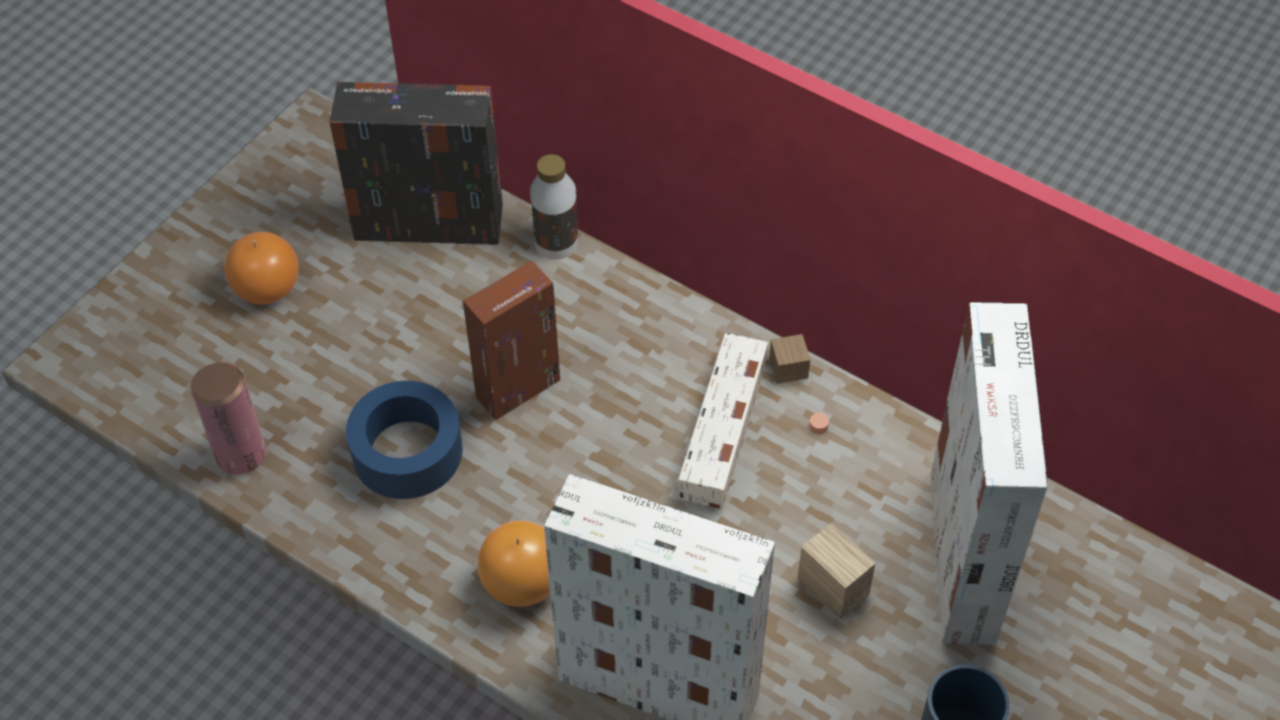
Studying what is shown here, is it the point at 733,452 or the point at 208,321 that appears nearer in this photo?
the point at 733,452

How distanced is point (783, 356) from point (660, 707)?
41.9 centimetres

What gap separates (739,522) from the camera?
6.155 feet

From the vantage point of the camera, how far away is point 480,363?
1.888 m

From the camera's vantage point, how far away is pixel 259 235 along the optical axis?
2.010 metres

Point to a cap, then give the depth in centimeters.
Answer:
(819, 423), 193.2 centimeters

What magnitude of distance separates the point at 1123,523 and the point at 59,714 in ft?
4.794

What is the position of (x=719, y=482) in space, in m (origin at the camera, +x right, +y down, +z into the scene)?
(0.080, 0.124, 1.858)

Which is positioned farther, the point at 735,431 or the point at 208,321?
the point at 208,321

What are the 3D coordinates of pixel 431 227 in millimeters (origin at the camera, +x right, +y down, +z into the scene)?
(-234, -149, 2069)

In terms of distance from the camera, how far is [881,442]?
193.2 centimetres

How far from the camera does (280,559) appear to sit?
1.879 m

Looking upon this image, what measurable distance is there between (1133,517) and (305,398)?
0.960 meters

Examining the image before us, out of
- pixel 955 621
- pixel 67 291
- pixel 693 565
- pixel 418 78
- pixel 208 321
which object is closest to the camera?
pixel 693 565

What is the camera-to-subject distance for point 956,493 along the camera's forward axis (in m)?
1.723

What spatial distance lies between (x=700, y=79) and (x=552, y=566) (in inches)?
27.02

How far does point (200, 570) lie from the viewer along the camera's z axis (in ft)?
8.635

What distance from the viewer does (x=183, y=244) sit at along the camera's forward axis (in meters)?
2.094
